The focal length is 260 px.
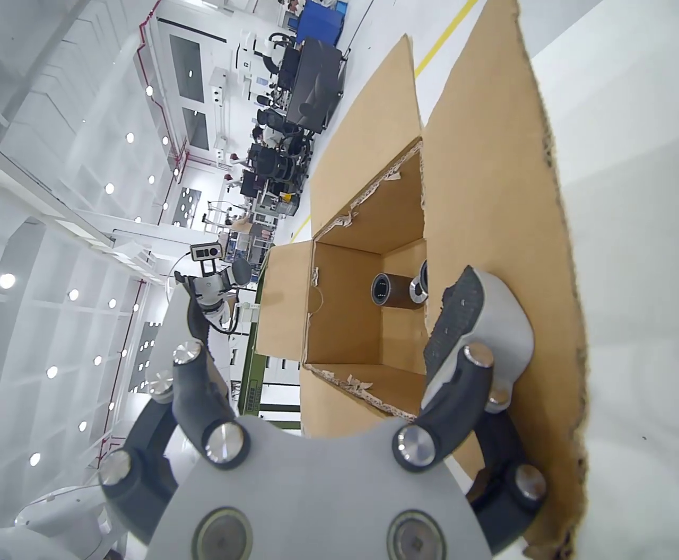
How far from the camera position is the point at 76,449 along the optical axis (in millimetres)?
4746

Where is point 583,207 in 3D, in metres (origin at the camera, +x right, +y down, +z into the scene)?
(0.240, -0.059, 0.219)

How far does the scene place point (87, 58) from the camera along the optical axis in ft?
11.23

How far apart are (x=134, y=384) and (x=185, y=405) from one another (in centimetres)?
805.4

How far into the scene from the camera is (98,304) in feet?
17.77

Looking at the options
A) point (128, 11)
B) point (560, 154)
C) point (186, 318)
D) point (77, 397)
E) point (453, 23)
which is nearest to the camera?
point (186, 318)

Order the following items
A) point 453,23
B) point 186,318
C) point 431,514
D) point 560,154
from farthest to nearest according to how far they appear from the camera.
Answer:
point 453,23 > point 560,154 > point 186,318 > point 431,514

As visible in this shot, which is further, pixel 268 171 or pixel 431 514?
pixel 268 171

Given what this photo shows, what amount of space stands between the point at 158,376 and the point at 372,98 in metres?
0.33

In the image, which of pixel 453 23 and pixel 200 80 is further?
pixel 200 80

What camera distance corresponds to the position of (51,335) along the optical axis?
4.16 m

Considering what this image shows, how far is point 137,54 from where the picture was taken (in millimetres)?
4429

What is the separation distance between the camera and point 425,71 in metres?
1.53

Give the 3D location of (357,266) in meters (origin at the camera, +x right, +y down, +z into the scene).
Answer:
(0.052, -0.006, 0.502)

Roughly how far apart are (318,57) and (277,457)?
11.958ft

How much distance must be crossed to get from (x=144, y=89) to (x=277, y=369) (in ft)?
21.29

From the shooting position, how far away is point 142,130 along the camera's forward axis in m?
5.41

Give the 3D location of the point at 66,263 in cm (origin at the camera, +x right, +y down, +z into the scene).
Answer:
(-481.4, -10.9, 436.5)

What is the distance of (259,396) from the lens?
921 millimetres

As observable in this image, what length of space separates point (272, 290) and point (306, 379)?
7.46 inches

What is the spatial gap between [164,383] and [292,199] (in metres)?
4.61

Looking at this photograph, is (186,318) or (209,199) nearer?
(186,318)

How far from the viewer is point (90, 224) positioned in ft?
13.94
